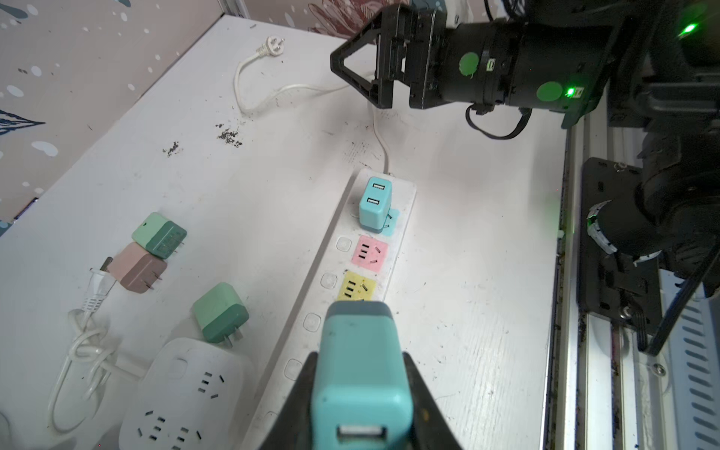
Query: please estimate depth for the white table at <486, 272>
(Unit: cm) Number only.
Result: 29.5
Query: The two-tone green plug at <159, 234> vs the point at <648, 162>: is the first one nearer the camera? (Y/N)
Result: N
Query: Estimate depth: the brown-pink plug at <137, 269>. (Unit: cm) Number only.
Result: 29.6
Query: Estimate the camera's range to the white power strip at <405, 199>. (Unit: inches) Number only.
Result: 12.1
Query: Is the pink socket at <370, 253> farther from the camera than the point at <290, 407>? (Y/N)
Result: Y
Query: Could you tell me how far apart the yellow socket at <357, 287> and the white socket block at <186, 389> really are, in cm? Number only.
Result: 18.2
